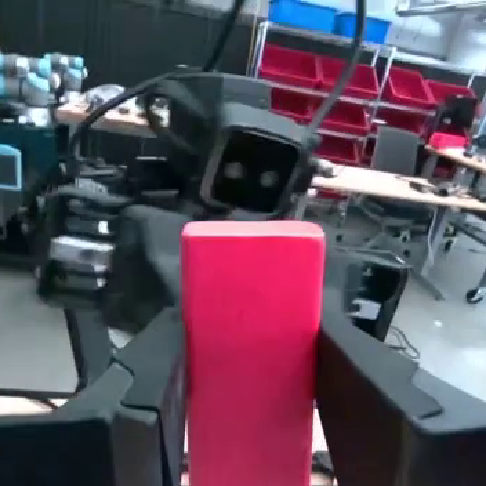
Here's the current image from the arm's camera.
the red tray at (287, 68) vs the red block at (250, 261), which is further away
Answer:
the red tray
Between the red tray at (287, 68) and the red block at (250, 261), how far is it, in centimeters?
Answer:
447.5 centimeters
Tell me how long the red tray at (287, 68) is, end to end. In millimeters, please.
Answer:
546 millimeters
